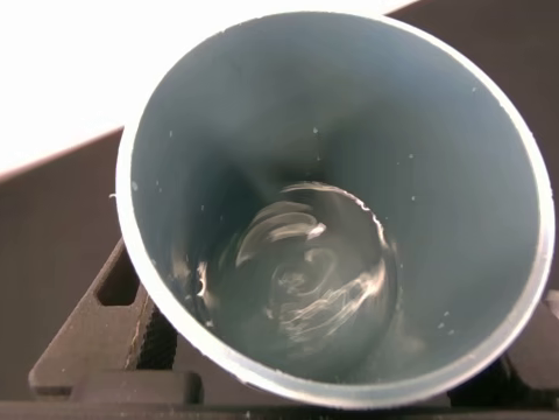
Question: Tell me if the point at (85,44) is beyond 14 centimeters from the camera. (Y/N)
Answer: Y

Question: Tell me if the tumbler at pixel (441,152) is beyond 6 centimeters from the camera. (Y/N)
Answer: Y

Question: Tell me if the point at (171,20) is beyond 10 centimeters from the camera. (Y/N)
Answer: Y

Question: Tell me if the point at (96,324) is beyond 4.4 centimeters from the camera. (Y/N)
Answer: Y

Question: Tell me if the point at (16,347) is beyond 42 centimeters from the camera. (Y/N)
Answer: N

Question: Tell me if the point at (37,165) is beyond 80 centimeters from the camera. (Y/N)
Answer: N

